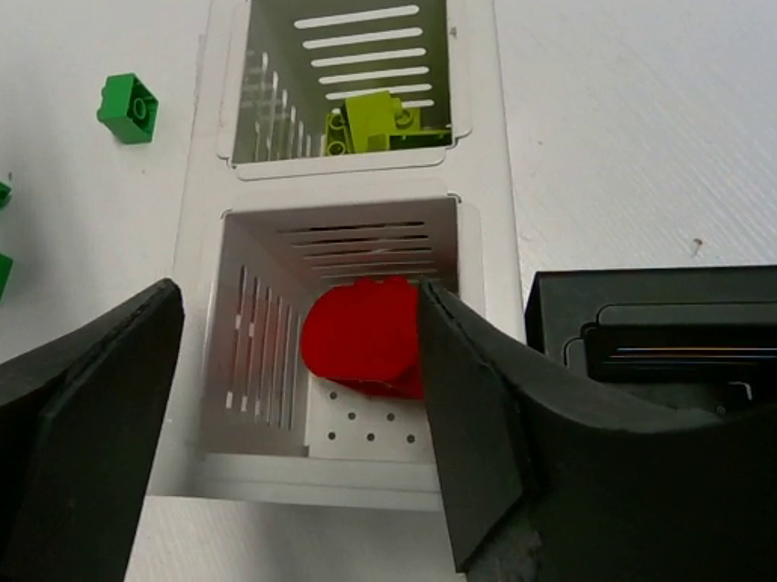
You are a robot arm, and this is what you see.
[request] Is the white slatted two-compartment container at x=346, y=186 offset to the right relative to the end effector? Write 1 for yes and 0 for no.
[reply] 1
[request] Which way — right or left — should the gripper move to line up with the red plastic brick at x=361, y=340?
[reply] right
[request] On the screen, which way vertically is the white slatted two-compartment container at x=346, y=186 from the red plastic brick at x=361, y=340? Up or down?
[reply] up
